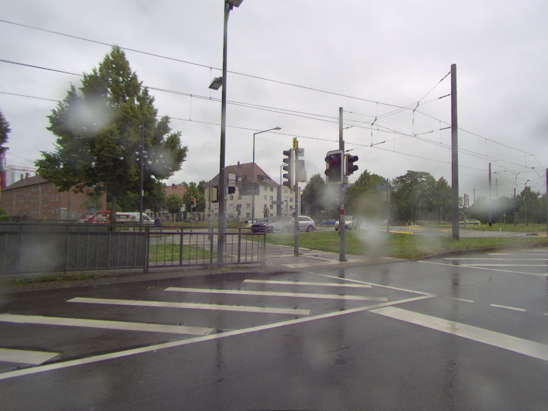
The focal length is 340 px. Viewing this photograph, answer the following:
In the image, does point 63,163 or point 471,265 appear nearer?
point 471,265

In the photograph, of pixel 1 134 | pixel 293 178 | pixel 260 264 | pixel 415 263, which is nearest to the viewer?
pixel 260 264

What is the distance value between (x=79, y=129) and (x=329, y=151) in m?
23.1

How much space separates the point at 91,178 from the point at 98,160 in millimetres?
1584

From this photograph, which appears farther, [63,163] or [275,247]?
[63,163]

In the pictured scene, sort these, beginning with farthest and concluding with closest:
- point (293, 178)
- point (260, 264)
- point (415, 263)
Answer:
point (293, 178) → point (415, 263) → point (260, 264)

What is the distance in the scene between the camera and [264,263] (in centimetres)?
852

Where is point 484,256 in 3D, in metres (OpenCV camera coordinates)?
(6.68, 1.54, 10.45)

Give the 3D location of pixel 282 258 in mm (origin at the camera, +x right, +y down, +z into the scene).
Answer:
(275, 1532, 10186)

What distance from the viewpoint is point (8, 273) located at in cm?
627

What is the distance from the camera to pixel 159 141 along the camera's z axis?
30.4 metres

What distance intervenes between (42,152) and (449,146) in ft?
93.5

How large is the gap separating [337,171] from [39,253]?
24.0ft

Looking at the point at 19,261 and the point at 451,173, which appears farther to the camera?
the point at 451,173

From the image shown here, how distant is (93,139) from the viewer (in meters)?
26.0

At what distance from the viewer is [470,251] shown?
451 inches

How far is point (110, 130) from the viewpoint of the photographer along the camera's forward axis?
79.8ft

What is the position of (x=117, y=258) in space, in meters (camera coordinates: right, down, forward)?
(-3.15, 1.04, 6.94)

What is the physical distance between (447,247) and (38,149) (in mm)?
28837

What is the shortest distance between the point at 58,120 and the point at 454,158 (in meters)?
28.0

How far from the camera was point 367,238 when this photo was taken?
60.5 feet

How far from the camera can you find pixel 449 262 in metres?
9.36

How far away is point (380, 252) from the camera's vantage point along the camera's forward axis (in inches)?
445
